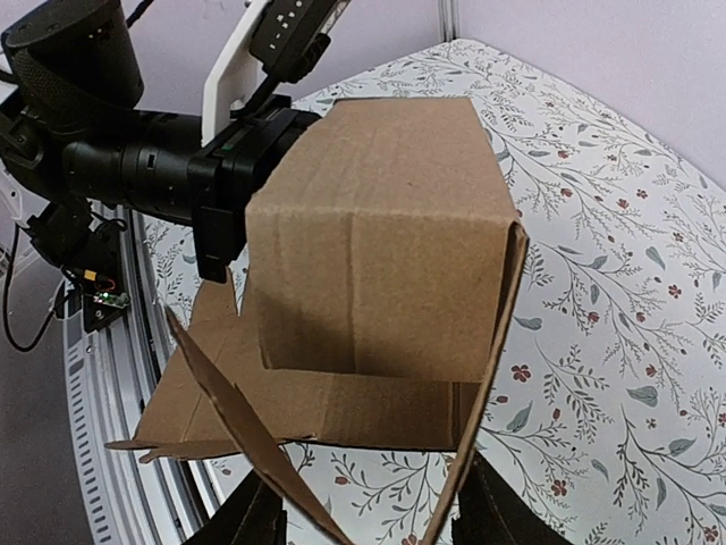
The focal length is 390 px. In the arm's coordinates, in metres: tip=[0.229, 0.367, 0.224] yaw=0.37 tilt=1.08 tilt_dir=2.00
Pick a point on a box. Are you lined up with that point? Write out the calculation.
Box: pixel (364, 341)
Where the gripper would land if lowered vertically: (402, 501)
Gap right in the picture ≈ 0.001 m
Gap up in the picture ≈ 0.032 m
Picture right, in the arm's axes = (cos(yaw), sin(yaw)) = (cos(0.37), sin(0.37)) = (0.932, 0.362)
Picture up, in the arm's axes = (-sin(yaw), cos(yaw)) = (-0.362, 0.932)
Move = gap right * picture right + gap up * picture up = 0.001 * (0.932, 0.362) + 0.032 * (-0.362, 0.932) = (-0.011, 0.030) m
New position = tip + move = (0.229, 0.367) + (-0.011, 0.030) = (0.218, 0.397) m
Distance to move = sqrt((-0.011)^2 + 0.030^2) = 0.032 m
Lined up (within 0.02 m)? 0.032 >= 0.02, so no
